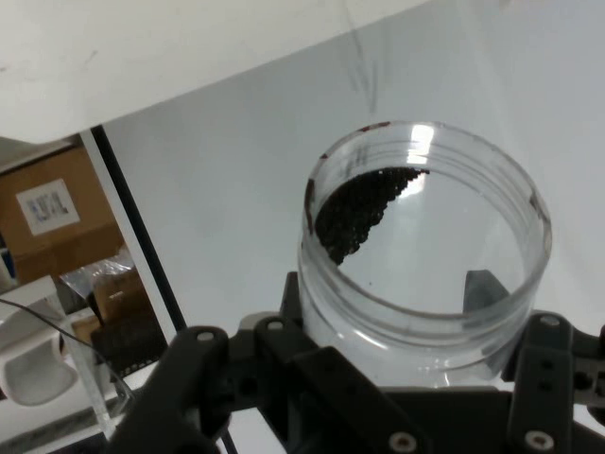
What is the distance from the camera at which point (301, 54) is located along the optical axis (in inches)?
40.75

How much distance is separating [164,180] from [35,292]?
298 mm

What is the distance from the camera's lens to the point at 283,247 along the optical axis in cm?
105.2

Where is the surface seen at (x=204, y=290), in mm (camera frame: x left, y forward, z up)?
(183, 1066, -121)

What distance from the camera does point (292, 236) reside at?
1049 mm

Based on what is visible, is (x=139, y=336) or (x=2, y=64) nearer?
(x=2, y=64)

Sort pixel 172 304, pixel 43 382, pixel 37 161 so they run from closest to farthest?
pixel 172 304 → pixel 37 161 → pixel 43 382

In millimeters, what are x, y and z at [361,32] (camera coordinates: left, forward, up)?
(-103, 1011, 341)

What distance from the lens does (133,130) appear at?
41.38 inches

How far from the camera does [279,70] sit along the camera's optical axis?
1035 millimetres

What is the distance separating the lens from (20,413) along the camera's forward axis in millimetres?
2131

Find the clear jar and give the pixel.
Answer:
[425,255]

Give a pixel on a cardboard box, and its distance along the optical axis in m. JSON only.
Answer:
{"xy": [56, 217], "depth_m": 1.158}

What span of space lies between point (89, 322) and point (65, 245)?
0.385 m

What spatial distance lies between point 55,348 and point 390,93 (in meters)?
1.426

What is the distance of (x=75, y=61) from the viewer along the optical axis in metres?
0.453

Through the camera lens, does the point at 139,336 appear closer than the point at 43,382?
Yes

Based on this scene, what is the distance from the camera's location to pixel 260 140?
3.413 ft

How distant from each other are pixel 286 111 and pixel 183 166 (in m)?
0.214
